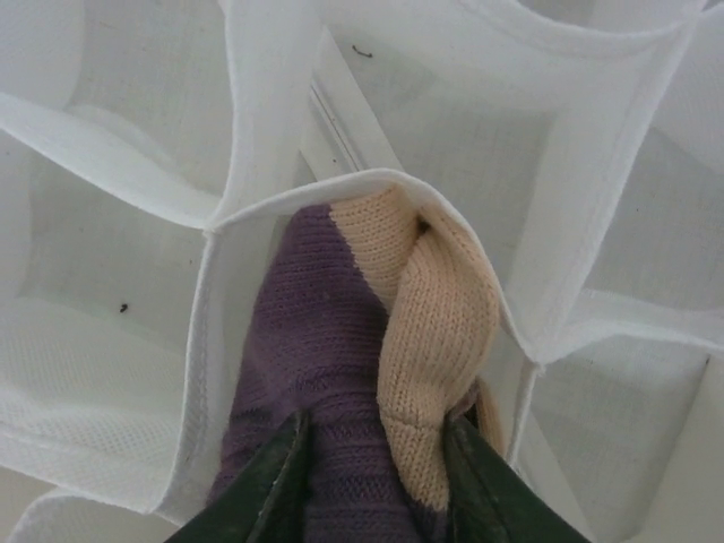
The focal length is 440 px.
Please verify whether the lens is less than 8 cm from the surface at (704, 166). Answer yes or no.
no
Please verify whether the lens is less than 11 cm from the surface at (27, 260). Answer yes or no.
no
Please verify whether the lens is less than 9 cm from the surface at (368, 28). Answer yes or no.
no
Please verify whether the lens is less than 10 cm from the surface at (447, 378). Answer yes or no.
yes
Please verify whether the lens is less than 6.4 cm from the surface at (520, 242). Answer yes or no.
no
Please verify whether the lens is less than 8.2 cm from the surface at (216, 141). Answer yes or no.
no
